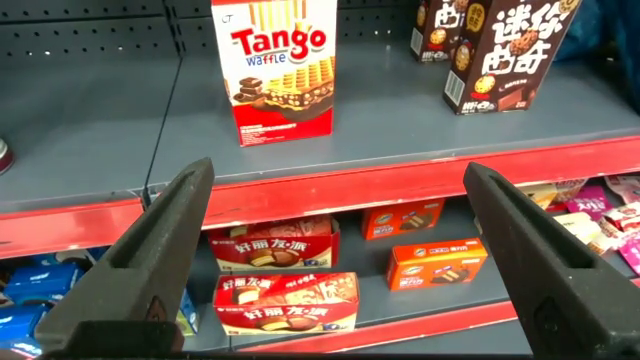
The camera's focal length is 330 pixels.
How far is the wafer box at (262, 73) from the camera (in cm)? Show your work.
Actual size ≈ 9.9 cm
Opposite edges: (222, 73), (335, 73)
Size in pixels = 335 - 222 = 113 px
Depth = focal length × actual size / size in pixels = 330 × 9.9 / 113 = 28.9 cm
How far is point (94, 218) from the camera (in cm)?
27.7
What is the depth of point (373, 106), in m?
0.38
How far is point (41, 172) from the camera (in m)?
0.30
